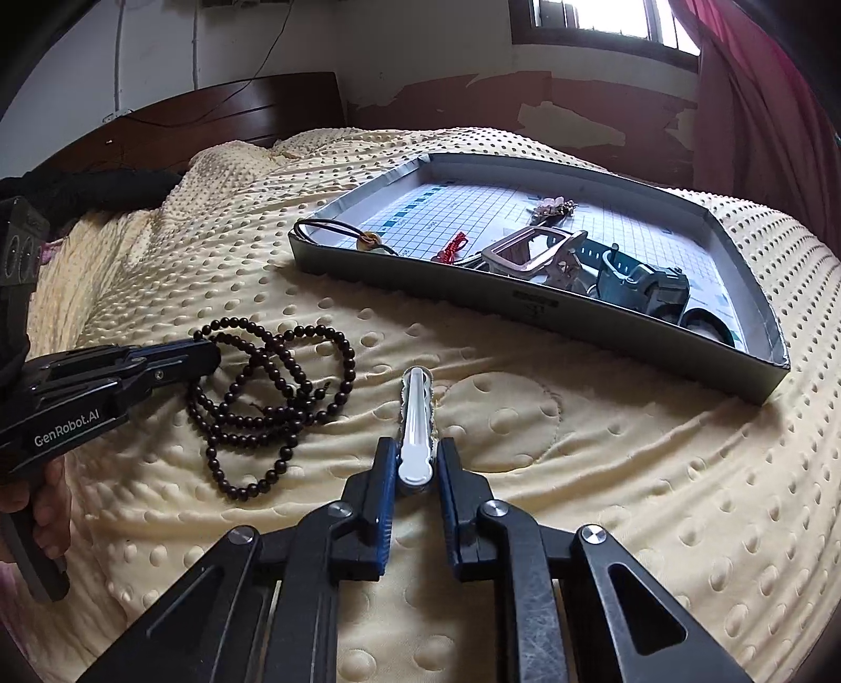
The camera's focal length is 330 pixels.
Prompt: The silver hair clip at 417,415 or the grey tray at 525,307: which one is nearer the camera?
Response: The silver hair clip.

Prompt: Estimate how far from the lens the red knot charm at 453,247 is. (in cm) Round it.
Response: About 22cm.

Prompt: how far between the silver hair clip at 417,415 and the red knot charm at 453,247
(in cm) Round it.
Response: About 14cm.

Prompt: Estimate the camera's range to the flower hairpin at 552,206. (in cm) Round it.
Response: About 24cm.

